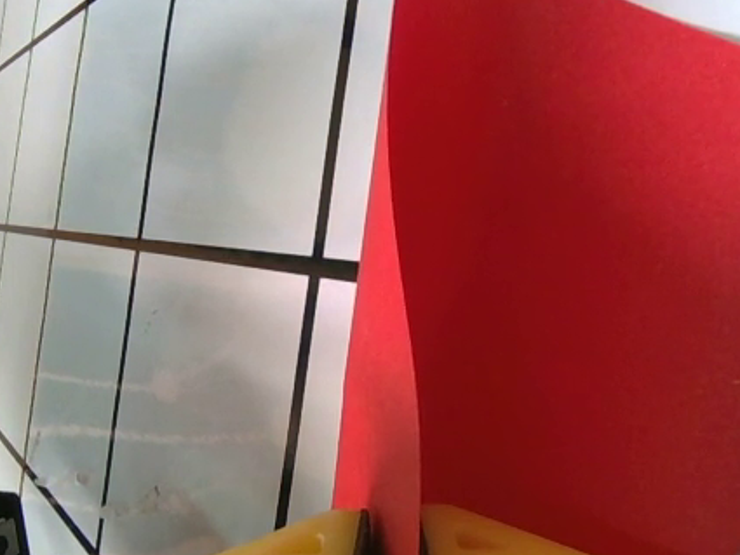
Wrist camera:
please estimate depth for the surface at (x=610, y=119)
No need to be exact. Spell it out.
eighty-seven millimetres
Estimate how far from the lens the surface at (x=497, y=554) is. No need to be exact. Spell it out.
seventy-four millimetres
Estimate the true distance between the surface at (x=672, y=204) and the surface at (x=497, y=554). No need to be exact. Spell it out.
forty-five millimetres
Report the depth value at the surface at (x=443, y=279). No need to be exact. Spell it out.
ninety-five millimetres
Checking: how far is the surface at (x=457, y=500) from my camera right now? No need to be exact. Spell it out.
ninety-three millimetres
